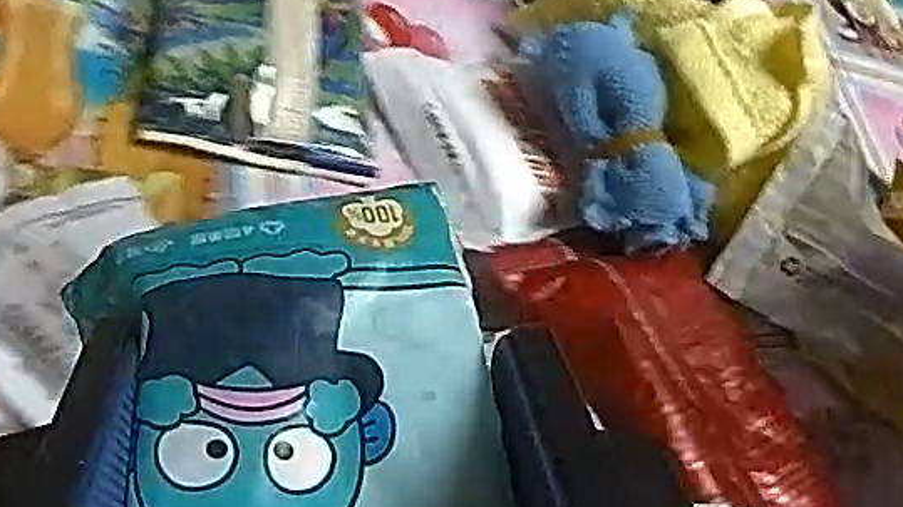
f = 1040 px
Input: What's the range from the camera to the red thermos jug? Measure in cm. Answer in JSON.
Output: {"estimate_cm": null}
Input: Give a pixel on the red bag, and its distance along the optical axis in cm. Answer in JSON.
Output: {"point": [665, 385], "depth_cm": 25.9}
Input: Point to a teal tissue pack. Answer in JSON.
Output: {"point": [307, 502]}
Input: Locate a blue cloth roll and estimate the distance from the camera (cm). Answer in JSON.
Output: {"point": [624, 136], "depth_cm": 29.8}
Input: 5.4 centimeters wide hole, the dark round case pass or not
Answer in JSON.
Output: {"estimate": null}
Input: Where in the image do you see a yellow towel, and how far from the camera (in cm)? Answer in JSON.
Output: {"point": [732, 77], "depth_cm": 30.7}
